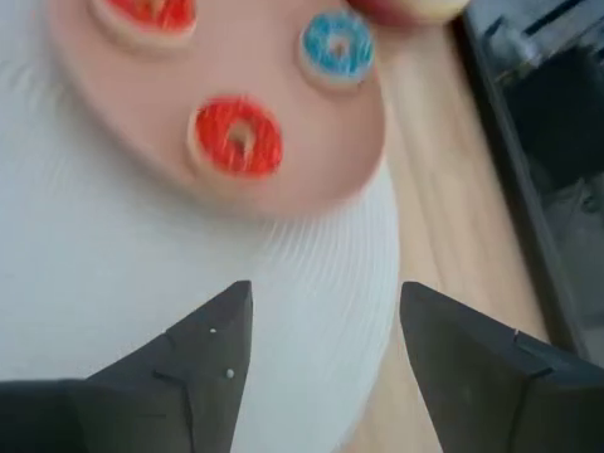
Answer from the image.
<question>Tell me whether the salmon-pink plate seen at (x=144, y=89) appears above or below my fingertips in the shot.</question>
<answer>Above</answer>
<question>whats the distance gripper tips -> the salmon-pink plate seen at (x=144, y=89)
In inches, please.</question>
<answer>Roughly 5.6 inches</answer>
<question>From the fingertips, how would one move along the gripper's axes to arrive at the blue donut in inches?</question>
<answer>0.7 inches right, then 3.4 inches up, then 7.5 inches forward</answer>
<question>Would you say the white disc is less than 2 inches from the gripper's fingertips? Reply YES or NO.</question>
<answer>NO</answer>
